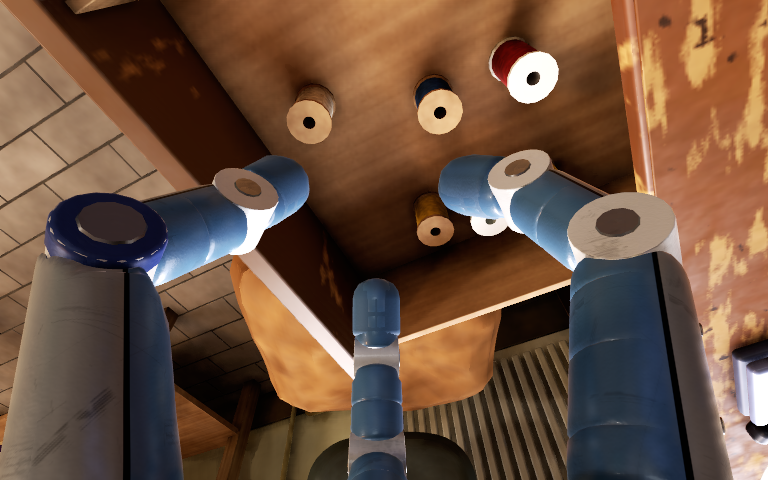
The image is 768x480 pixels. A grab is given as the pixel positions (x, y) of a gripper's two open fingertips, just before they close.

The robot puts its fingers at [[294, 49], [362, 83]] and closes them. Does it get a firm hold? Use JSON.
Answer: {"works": false, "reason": "slips"}

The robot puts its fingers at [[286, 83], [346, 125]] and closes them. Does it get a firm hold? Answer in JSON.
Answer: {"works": true}

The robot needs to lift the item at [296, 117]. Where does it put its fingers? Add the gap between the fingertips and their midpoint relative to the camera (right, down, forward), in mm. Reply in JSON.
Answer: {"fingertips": [[280, 94], [346, 122]], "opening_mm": 53, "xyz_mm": [-54, -101, 308]}

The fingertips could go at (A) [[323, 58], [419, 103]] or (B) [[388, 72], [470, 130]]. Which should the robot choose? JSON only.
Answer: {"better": "B", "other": "finger_hits_object"}

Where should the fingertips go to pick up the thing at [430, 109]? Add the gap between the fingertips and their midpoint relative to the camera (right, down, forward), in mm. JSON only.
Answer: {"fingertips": [[402, 114], [467, 82]], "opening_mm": 54, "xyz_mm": [39, -108, 306]}

